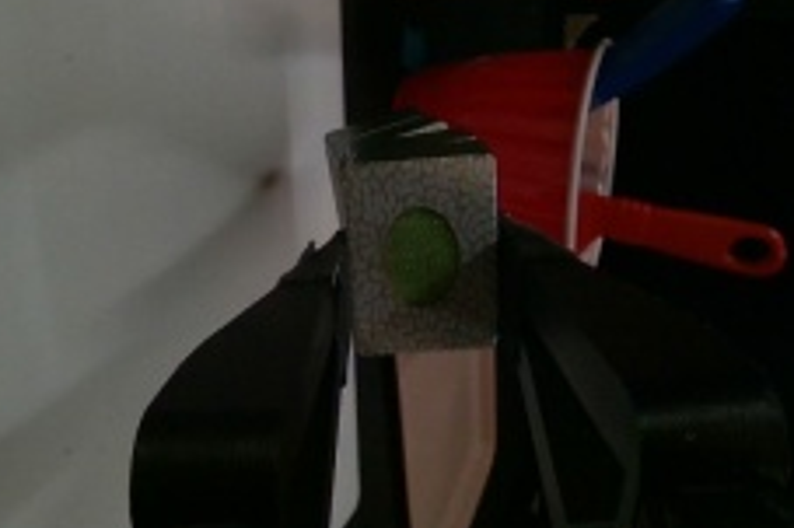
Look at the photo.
From the camera's view, to reach the dark green sushi roll at (421, 243), which way must the blue knife at (662, 22) travel horizontally?
a) left
b) right
a
If the dark green sushi roll at (421, 243) stays put, does the red knife at (697, 243) need a nudge closer to the camera or farther from the camera to meet it?
a) closer
b) farther
a
In this wrist-camera shot, is the red knife at (697, 243) to the right or the left of the dark green sushi roll at (421, 243)?
a) left
b) right
b
hey, quick one: if someone slid the dark green sushi roll at (421, 243) over to the blue knife at (662, 22), would it be getting closer to the camera or farther from it?
a) closer
b) farther
b
Is a gripper opening of 30 mm too small to fit around the dark green sushi roll at (421, 243)?
a) Yes
b) No
b
Which direction on screen, down or up, brings the blue knife at (662, 22) to the red knife at (697, 243)?
a) up
b) down
b
Moving the dark green sushi roll at (421, 243) toward the blue knife at (662, 22): up or down, as seen in the picture?
a) up
b) down
a
